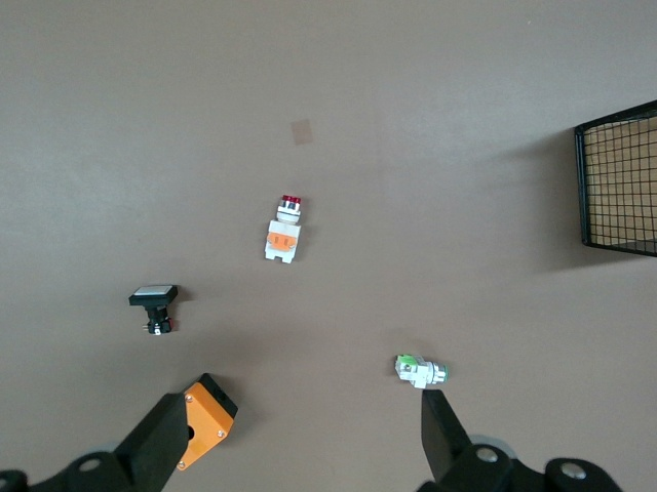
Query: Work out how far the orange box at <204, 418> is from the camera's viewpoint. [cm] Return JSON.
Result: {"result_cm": 47.7}
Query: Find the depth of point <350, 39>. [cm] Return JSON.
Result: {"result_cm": 48.5}
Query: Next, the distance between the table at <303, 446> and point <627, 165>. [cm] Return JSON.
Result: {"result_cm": 56.6}
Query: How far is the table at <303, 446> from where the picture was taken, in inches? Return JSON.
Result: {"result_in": 21.8}
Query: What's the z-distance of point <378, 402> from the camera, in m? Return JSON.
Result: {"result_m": 0.546}
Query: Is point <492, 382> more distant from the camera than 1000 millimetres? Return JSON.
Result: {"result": false}
